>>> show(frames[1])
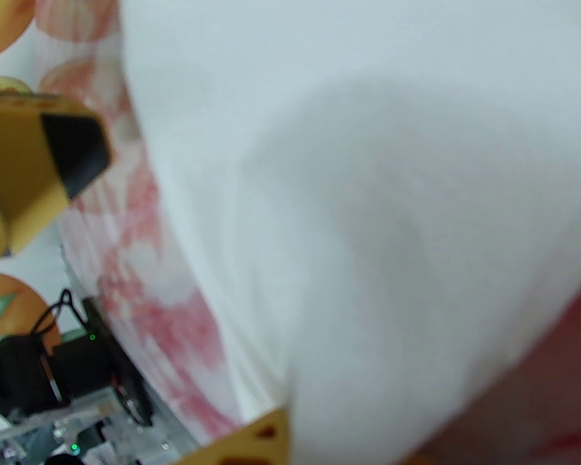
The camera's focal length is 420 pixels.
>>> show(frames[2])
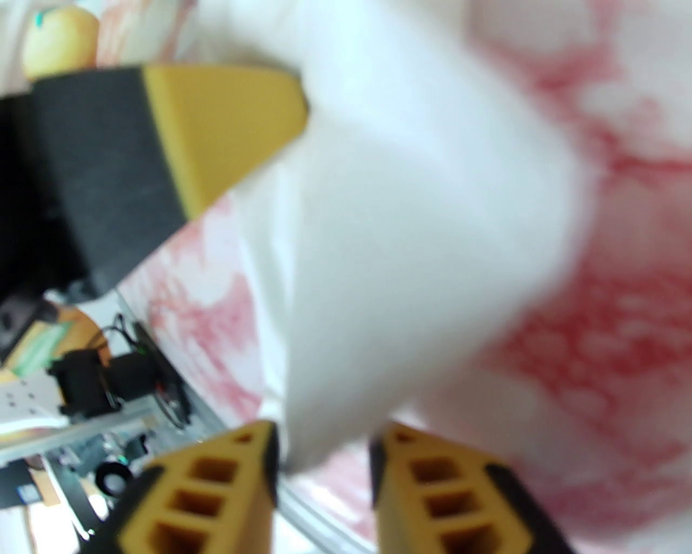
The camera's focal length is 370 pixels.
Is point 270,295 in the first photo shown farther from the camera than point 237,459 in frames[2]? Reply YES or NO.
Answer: YES
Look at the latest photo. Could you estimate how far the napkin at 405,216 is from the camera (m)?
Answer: 0.079
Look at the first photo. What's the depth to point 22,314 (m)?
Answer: 0.599
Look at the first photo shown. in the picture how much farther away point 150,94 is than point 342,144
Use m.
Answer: 0.063
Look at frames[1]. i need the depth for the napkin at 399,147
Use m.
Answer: 0.059
